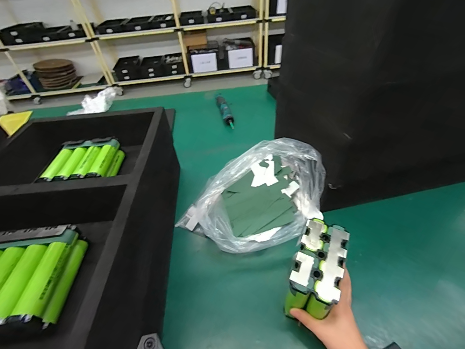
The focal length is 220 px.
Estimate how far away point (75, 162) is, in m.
0.51
